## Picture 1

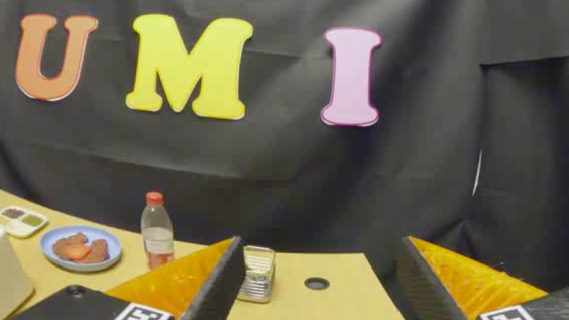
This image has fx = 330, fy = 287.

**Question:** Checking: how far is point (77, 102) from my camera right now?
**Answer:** Somewhere near 84.4 centimeters.

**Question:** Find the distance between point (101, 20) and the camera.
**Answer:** Roughly 79.9 centimeters from the viewpoint.

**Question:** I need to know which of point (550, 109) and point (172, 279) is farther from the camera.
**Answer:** The more distant is point (550, 109).

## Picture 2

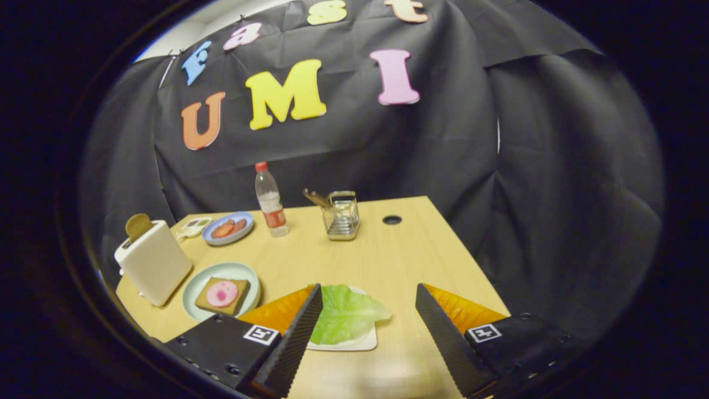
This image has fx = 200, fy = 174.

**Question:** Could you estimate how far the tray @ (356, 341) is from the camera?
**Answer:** Its depth is about 19.4 centimeters.

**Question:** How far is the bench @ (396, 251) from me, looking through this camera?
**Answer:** I'd estimate 41.2 centimeters.

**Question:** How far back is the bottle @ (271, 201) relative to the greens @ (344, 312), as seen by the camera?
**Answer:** Around 26.7 centimeters deeper.

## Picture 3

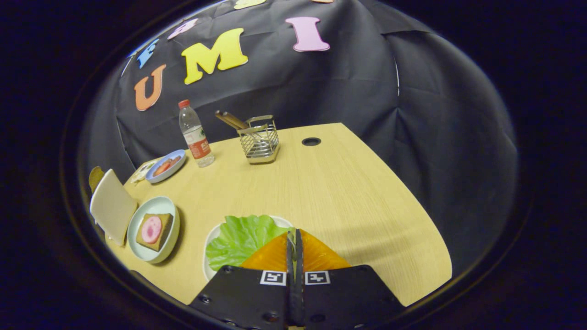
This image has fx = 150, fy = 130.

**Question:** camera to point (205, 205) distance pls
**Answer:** It's roughly 25.8 centimeters from the lens.

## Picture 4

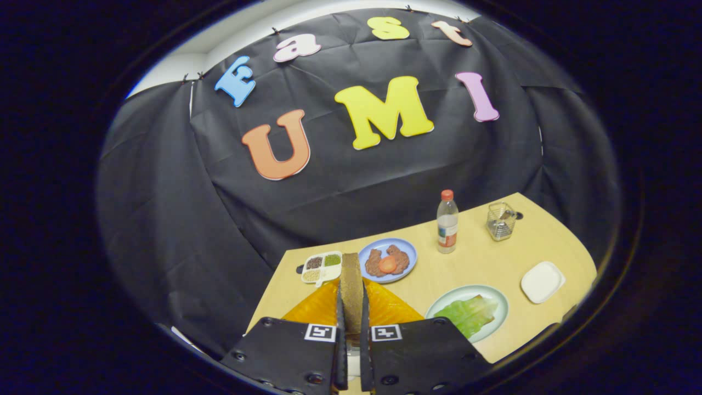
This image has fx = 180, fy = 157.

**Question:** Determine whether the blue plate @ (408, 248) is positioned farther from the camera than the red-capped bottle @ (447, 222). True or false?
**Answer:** True

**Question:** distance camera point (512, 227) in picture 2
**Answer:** Roughly 57.1 centimeters from the viewpoint.

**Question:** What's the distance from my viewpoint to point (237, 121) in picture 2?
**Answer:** That's 72.5 centimeters.

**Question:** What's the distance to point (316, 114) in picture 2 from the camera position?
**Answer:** Maybe 72.2 centimeters.

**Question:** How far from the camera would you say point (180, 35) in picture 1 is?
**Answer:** Depth: 82.7 centimeters.

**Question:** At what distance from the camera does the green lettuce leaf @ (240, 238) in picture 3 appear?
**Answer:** Approximately 15.8 centimeters.

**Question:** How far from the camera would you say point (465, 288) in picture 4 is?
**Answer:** 32.9 centimeters.

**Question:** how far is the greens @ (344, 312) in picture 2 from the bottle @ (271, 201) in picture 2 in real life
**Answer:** Looks like 38.5 centimeters.

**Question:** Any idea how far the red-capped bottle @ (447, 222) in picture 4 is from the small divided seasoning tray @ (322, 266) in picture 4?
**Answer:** Looks like 46.1 centimeters.

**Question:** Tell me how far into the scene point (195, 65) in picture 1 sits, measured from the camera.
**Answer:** 85.2 centimeters or so.

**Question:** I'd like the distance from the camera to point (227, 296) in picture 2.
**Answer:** Somewhere near 25.2 centimeters.

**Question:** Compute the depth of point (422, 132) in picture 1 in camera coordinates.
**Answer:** It's 85.7 centimeters away.

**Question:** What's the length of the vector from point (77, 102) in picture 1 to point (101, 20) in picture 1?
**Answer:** ~29.5 centimeters

